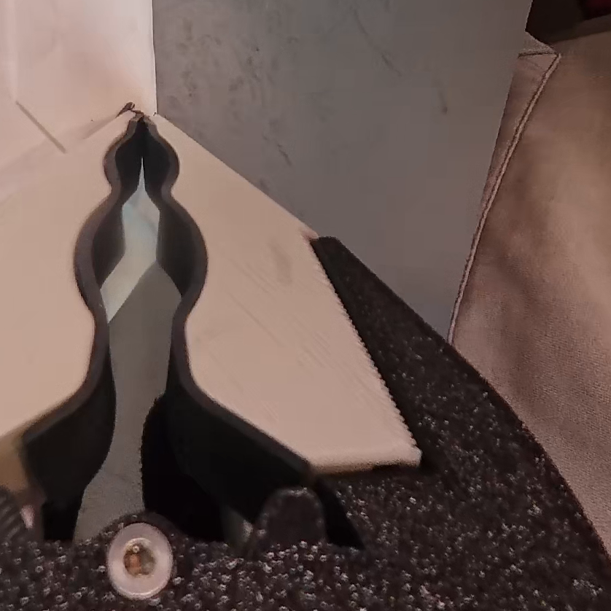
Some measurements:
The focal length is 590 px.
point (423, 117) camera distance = 25.4 centimetres
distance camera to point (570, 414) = 28.4 centimetres
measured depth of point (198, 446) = 7.7 centimetres
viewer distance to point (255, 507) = 7.9 centimetres
